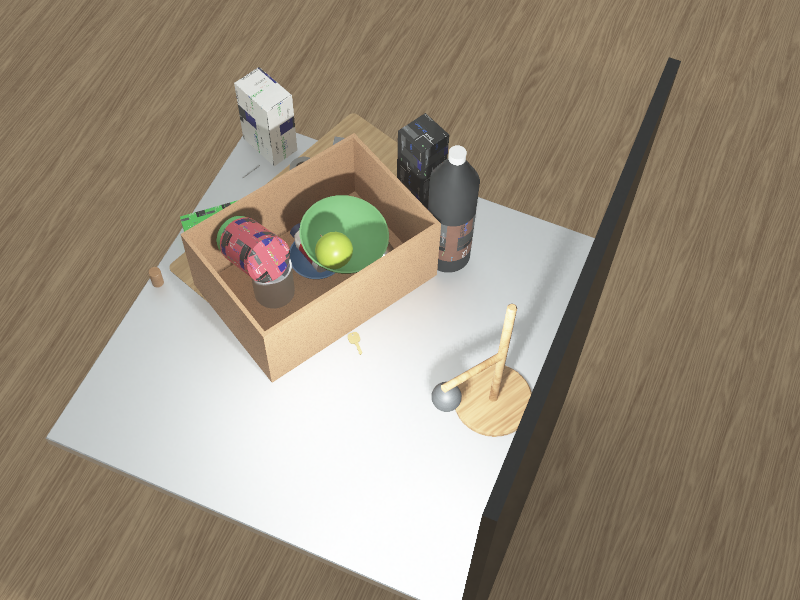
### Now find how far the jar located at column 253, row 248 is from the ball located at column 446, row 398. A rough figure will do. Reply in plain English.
0.4 meters

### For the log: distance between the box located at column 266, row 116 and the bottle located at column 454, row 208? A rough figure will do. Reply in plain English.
roughly 0.4 meters

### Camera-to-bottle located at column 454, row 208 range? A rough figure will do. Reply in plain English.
Depth: 1.9 meters.

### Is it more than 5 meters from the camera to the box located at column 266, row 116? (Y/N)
N

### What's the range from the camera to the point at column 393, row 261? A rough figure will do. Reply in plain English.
Depth: 1.9 meters.

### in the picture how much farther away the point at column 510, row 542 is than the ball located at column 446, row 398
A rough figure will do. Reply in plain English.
About 0.8 meters.

